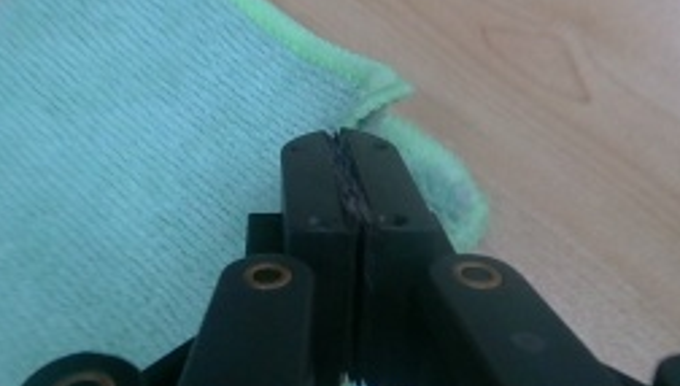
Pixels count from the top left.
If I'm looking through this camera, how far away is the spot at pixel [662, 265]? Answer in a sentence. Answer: The spot at pixel [662, 265] lies at roughly 0.136 meters from the camera.
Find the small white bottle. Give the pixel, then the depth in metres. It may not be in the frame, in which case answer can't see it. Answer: can't see it
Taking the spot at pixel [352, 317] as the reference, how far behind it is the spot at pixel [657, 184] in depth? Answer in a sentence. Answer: How much farther the spot at pixel [657, 184] is than the spot at pixel [352, 317] from the camera: 0.060 meters.
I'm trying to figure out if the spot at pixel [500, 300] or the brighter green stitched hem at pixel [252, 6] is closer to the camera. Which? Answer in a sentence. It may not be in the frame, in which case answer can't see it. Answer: Of the spot at pixel [500, 300] and the brighter green stitched hem at pixel [252, 6], nearest the camera position is the spot at pixel [500, 300].
